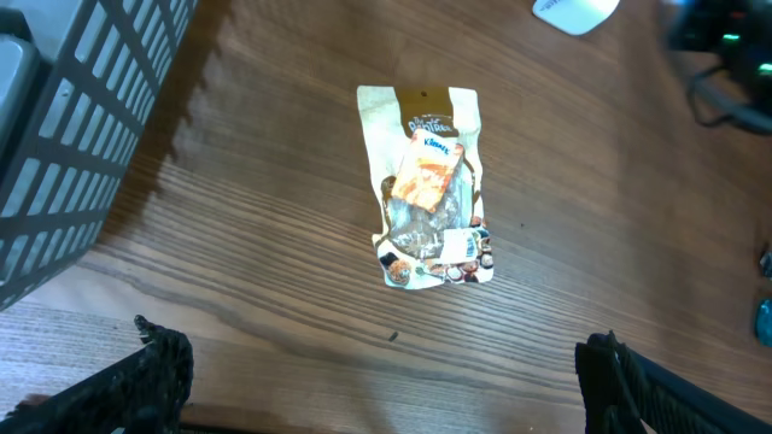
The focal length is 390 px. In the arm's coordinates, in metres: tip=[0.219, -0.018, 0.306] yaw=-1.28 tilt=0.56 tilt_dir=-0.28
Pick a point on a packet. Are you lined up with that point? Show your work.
Packet: at (419, 121)
Spot straight below the gripper: (284, 251)
Error right in the picture ≈ 0.138 m
Error up in the picture ≈ 0.140 m
Picture right, in the arm's axes = (cos(yaw), sin(yaw)) = (cos(-1.28), sin(-1.28)) = (0.287, -0.958)
Picture up, in the arm's axes = (-sin(yaw), cos(yaw)) = (0.958, 0.287)
Move = error right · picture right + error up · picture up = 0.138 · (0.287, -0.958) + 0.140 · (0.958, 0.287) = (0.174, -0.092) m
Target = tip + move = (0.219, -0.018) + (0.174, -0.092) = (0.393, -0.110) m
Distance to move = √(0.174² + (-0.092)²) = 0.197 m
Lined up (within 0.02 m)? 0.197 ≥ 0.02, so no
